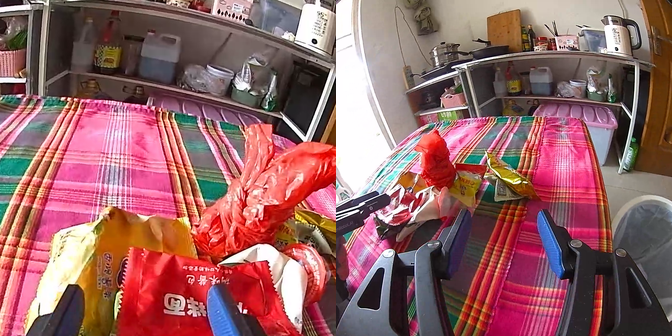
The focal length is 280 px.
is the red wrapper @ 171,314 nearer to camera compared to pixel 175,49 Yes
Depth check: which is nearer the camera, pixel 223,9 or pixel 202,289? Pixel 202,289
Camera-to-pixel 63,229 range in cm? Approximately 19 cm
